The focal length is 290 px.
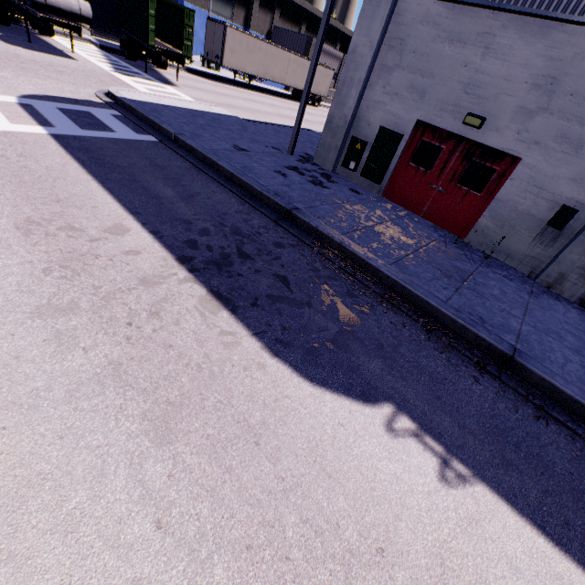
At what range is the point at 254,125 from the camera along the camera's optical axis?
13.4 meters

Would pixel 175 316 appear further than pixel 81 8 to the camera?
No

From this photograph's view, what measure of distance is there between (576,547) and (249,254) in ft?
17.3

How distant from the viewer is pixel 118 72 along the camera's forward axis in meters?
15.5

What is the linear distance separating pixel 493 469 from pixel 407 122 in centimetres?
907

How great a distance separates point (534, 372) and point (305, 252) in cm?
423

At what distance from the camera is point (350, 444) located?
2.97m

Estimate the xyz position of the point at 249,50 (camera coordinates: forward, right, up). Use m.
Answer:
(25.30, -3.76, 20.91)

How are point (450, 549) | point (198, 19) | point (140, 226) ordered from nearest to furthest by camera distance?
point (450, 549)
point (140, 226)
point (198, 19)

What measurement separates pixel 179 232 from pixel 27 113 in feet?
20.6

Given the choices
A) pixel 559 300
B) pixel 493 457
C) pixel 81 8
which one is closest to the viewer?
pixel 493 457

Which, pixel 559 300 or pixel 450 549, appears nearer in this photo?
pixel 450 549

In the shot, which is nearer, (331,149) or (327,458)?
(327,458)

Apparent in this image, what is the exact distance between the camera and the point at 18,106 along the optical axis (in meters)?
7.61

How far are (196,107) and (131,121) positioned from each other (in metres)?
4.49

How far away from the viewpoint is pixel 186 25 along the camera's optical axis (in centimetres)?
1536

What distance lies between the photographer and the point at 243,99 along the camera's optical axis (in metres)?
21.8

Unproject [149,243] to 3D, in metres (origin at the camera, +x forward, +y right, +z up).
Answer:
(4.63, -2.27, 0.77)

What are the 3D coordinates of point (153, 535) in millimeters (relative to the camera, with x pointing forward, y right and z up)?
(2037, -971, -1690)

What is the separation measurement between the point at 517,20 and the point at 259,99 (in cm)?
2209

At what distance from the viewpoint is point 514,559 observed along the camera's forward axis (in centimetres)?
258

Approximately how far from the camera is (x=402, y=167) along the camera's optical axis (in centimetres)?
935

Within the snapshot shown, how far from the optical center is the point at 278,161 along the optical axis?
31.9 ft
